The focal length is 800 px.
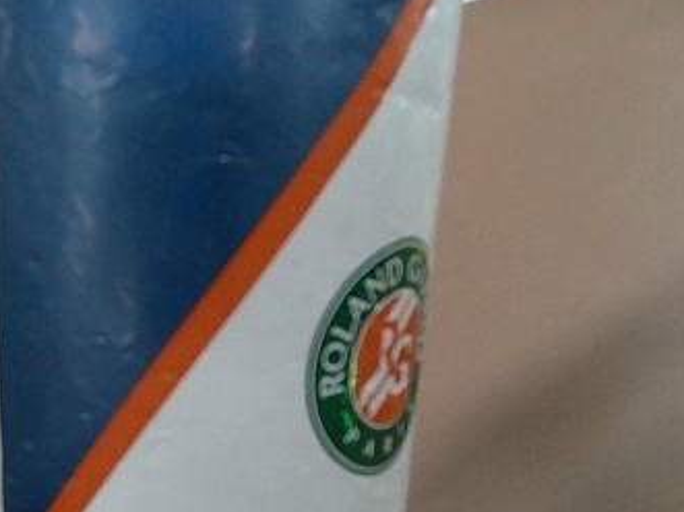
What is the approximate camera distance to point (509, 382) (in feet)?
1.177

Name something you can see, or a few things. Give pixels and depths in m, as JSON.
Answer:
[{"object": "can", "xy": [187, 368], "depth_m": 0.096}]

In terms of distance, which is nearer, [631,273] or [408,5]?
[408,5]

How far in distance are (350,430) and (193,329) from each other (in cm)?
2.6

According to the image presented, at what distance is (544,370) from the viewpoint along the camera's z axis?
0.369 metres

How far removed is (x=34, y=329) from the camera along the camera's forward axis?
9.5cm

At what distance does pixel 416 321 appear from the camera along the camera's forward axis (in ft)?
0.362

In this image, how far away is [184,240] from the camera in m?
0.094

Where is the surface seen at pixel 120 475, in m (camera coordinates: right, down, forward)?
(-0.028, 0.028, 0.096)

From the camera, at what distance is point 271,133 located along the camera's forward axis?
0.095m

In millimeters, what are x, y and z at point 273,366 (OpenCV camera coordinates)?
(-9, 14, 99)

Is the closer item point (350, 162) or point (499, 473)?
point (350, 162)

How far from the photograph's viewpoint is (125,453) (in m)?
0.096

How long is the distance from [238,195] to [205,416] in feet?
0.090

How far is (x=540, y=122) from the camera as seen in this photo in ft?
1.914

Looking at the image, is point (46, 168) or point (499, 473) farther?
point (499, 473)
